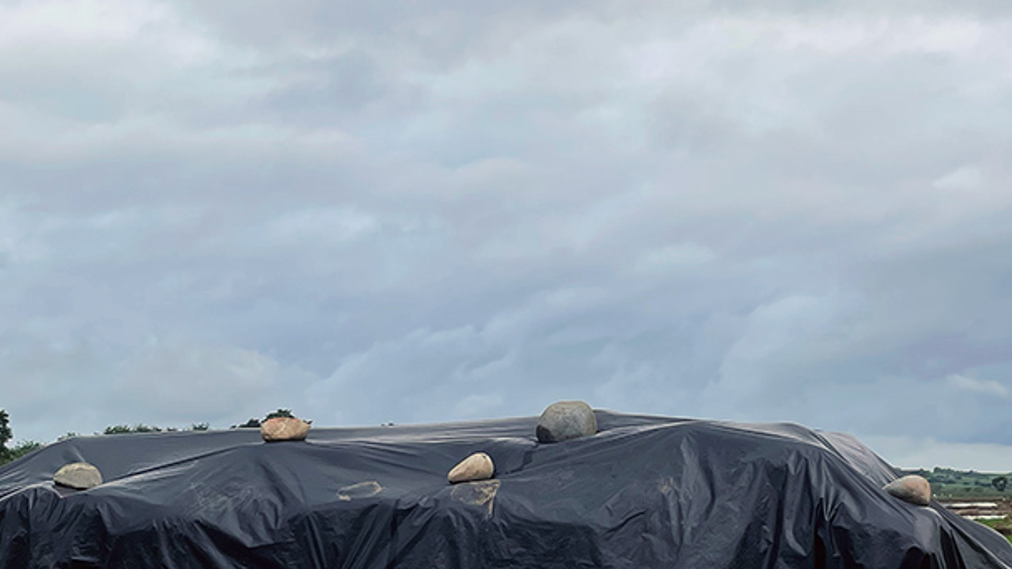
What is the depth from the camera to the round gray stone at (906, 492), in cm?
903.1
